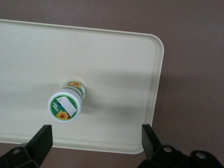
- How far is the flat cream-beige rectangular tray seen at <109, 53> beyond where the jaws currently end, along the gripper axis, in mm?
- Around 173mm to go.
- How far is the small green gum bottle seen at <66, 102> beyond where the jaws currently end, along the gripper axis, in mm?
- Around 83mm to go.
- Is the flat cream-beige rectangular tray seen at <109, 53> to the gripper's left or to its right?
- That's right.
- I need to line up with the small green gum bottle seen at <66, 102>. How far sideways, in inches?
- From here, 2.1in to the left.
